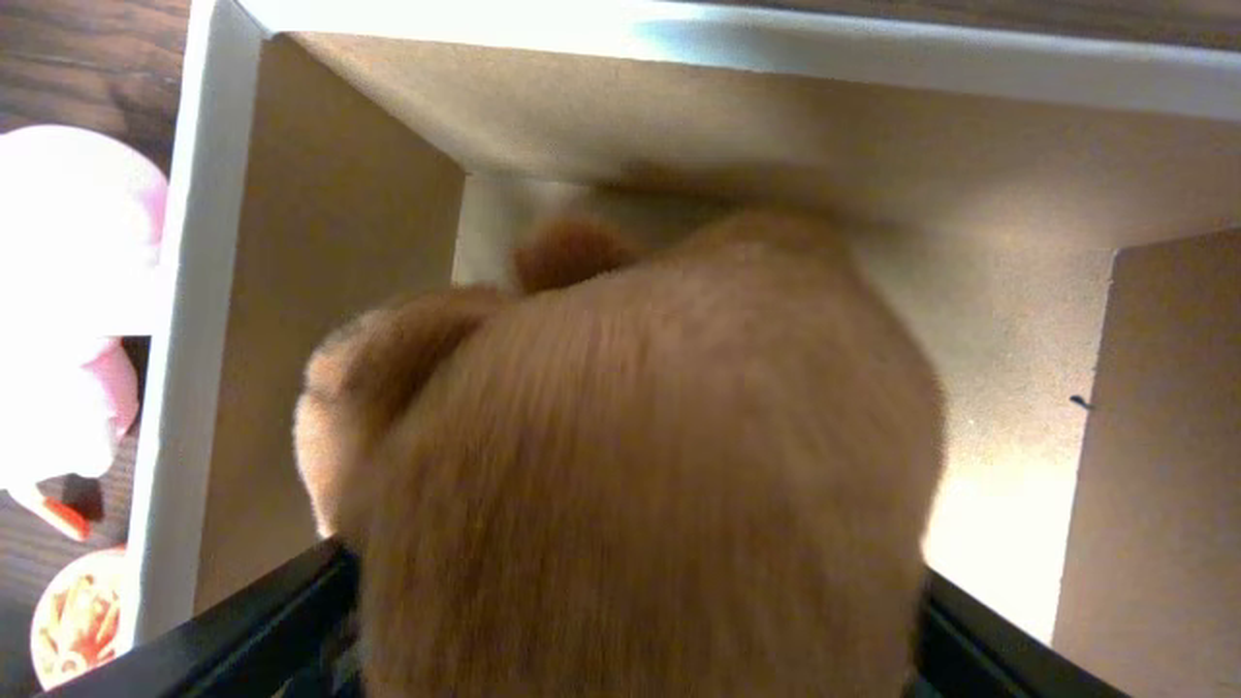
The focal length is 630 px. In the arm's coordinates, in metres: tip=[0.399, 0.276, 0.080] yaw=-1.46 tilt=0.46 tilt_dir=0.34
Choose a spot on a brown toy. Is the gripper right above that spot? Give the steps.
Brown toy: pixel (617, 454)
Where the gripper would land: (613, 577)
Gap right in the picture ≈ 0.005 m
Gap up in the picture ≈ 0.023 m
Picture right, in the arm's axes = (cos(yaw), sin(yaw)) = (cos(-1.46), sin(-1.46)) = (0.111, -0.994)
Picture up, in the arm's axes = (-sin(yaw), cos(yaw)) = (0.994, 0.111)
Move = gap right * picture right + gap up * picture up = 0.005 * (0.111, -0.994) + 0.023 * (0.994, 0.111) = (0.023, -0.002) m
New position = tip + move = (0.399, 0.276) + (0.023, -0.002) = (0.422, 0.274) m
Length of the move = sqrt(0.023^2 + (-0.002)^2) = 0.023 m
Lined up (within 0.02 m)? 0.023 >= 0.02, so no
